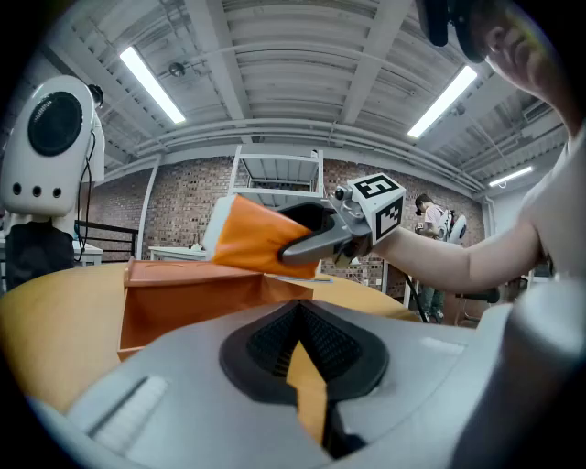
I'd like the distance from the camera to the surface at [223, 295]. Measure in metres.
Somewhere near 0.140 m.

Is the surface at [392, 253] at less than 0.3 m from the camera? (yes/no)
yes

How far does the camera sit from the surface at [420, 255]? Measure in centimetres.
Looks like 19.0 cm.

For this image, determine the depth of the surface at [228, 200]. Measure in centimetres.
Around 12.3 cm.

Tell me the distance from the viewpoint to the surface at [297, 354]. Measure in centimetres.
Close to 11.2 cm.

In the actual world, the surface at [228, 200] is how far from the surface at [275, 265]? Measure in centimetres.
About 7.7 cm apart.

